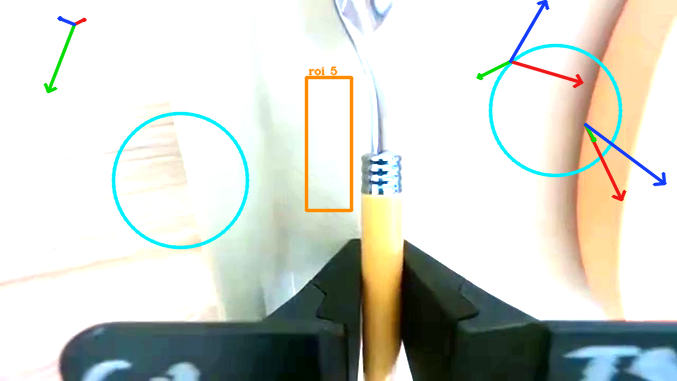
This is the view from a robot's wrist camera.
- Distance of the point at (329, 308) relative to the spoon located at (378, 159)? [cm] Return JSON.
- {"value_cm": 3.6}
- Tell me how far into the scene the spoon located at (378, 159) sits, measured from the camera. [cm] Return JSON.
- {"value_cm": 8.1}
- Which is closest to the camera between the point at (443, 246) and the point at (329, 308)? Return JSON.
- {"value": "point at (329, 308)"}
